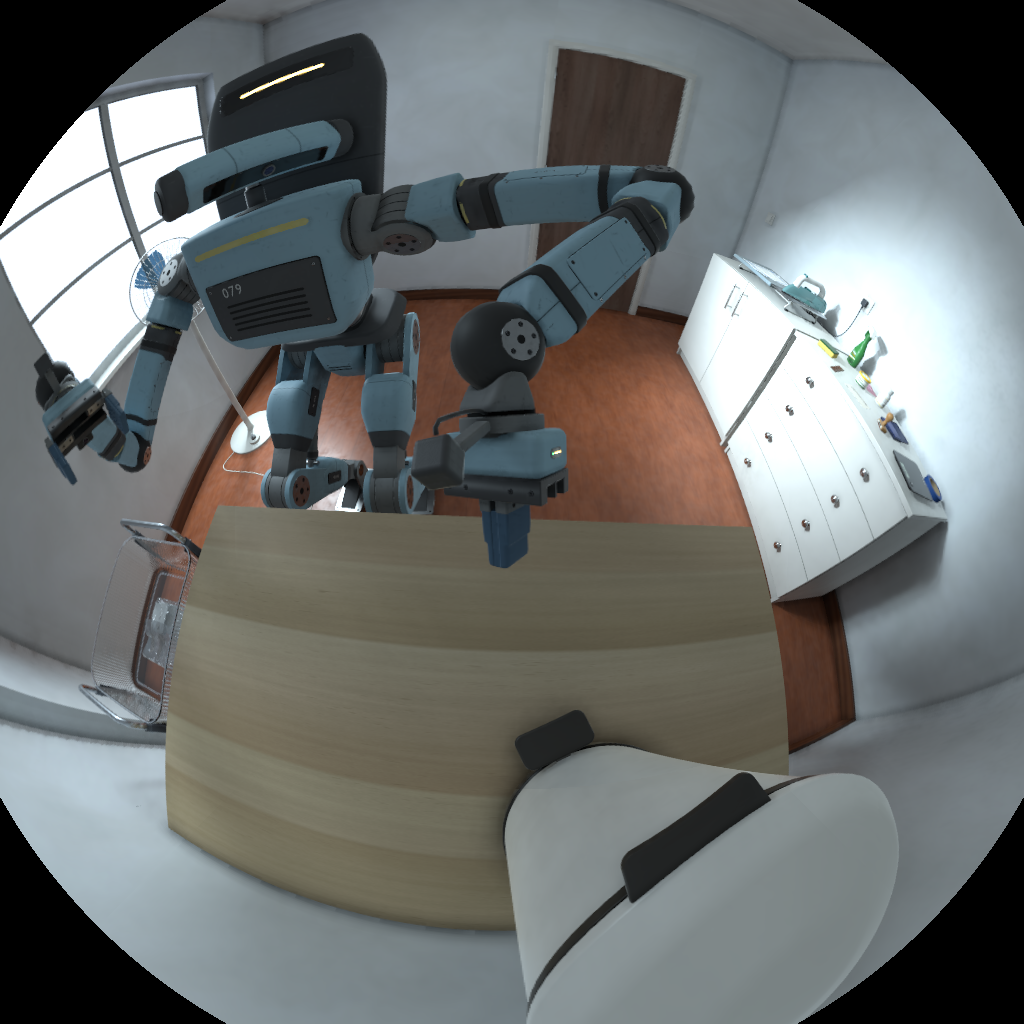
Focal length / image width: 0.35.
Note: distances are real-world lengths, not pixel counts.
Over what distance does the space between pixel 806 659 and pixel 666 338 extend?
2308 mm

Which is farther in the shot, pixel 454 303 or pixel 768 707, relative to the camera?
pixel 454 303

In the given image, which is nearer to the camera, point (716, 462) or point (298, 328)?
point (298, 328)

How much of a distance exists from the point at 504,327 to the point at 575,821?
358mm

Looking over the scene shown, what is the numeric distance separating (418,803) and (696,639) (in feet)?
1.539

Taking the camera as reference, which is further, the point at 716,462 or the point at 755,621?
the point at 716,462

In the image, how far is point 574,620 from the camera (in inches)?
19.18

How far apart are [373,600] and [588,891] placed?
458 millimetres

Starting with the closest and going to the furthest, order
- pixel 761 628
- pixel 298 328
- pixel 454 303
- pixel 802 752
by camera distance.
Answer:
pixel 761 628 → pixel 298 328 → pixel 802 752 → pixel 454 303

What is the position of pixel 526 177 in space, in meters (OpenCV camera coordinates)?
(0.021, -0.475, 0.342)

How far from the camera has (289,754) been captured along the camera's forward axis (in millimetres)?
349

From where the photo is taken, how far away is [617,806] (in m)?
0.171

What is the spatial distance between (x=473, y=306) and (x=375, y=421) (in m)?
1.944

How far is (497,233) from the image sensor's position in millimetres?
1907

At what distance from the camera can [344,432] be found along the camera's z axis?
5.278ft

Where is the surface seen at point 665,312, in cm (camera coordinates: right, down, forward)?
(124.2, -161.4, 235.8)

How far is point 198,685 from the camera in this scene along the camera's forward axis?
370 mm

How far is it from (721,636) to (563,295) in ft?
1.745

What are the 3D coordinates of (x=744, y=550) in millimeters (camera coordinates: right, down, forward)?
(435, 72, 559)

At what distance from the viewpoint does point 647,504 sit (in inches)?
58.69

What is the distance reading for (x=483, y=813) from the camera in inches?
13.42

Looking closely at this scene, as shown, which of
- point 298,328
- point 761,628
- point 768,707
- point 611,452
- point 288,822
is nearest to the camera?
point 288,822

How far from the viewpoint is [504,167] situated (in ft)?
4.831
